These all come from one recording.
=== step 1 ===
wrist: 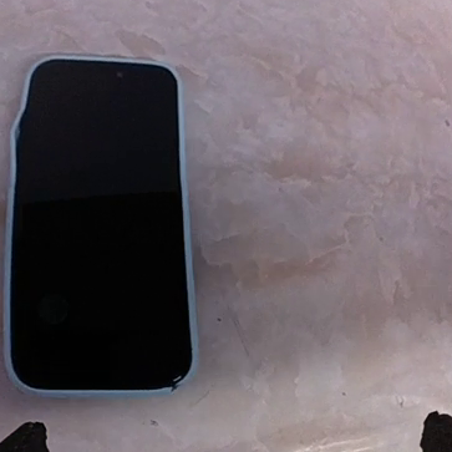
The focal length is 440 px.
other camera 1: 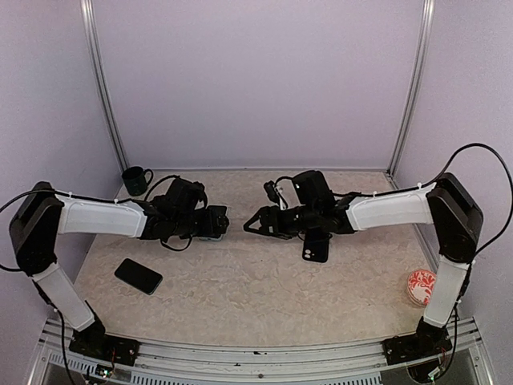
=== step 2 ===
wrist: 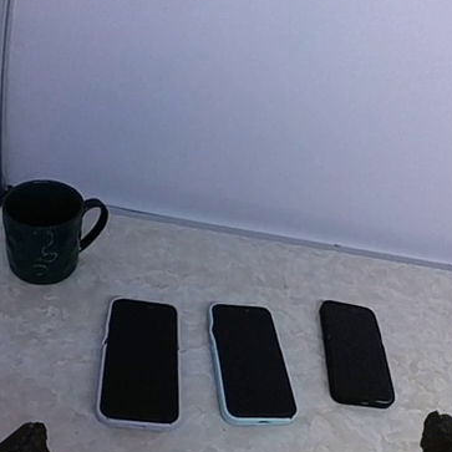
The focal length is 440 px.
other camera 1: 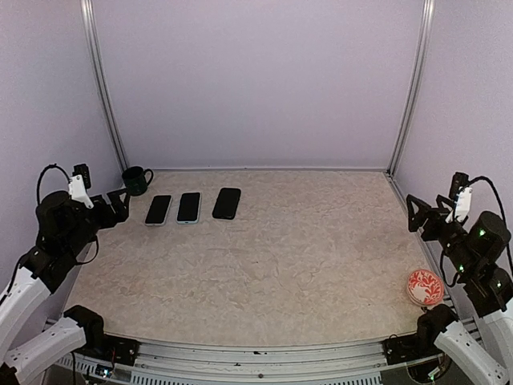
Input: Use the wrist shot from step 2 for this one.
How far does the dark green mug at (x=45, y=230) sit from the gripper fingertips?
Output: Roughly 36.4 cm
